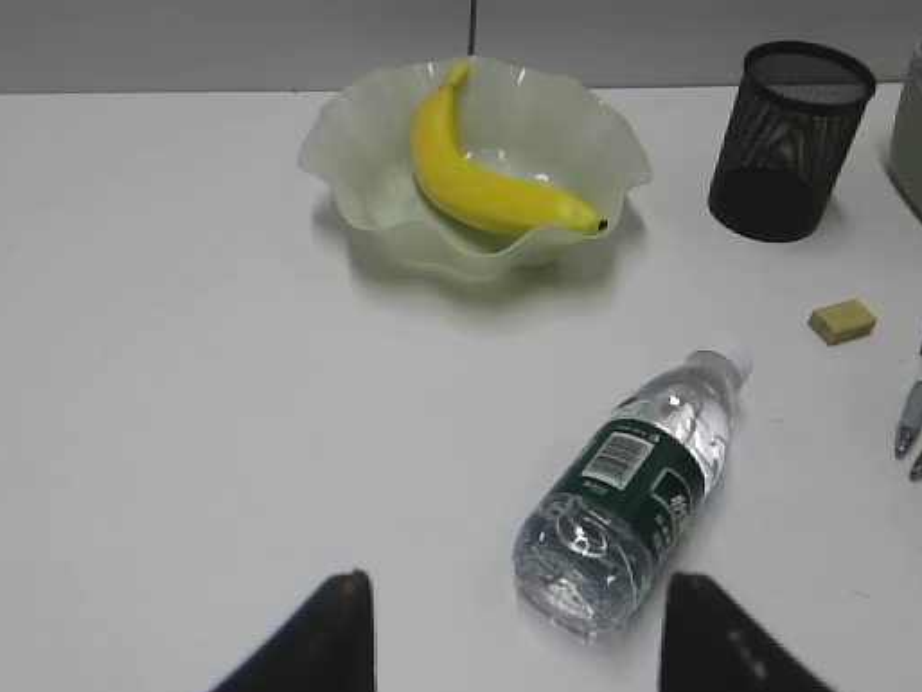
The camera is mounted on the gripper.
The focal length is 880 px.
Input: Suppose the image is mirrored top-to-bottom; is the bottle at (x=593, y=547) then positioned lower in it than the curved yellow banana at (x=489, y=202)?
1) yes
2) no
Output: 2)
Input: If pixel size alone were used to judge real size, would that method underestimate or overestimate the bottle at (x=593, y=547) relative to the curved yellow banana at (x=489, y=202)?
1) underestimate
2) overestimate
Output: 2)
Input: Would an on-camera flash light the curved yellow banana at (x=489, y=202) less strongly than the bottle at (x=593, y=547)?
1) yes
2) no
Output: 1)
